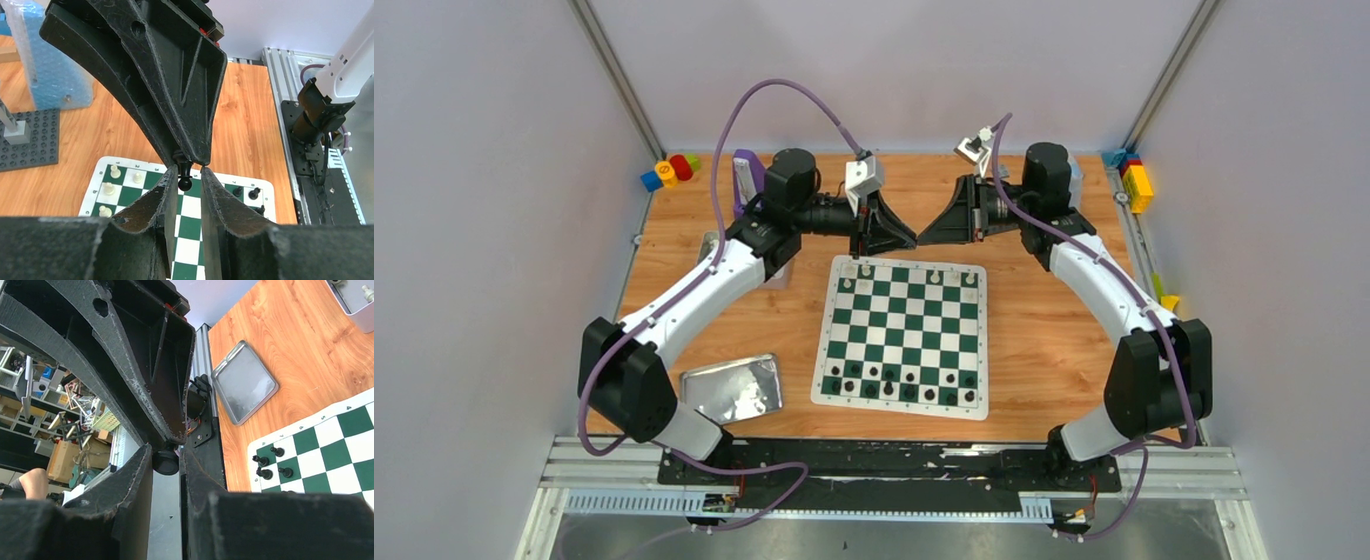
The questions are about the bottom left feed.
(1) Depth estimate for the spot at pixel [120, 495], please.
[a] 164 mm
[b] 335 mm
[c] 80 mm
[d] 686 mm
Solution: [c]
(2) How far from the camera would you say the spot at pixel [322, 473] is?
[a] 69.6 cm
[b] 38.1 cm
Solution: [b]
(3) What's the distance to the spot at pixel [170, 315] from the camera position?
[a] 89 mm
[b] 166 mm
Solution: [b]
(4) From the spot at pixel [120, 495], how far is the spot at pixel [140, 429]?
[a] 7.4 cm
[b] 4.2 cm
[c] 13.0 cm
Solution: [a]
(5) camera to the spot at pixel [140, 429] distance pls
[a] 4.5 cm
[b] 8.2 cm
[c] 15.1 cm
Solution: [c]
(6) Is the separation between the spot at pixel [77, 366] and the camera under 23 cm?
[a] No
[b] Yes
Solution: [b]
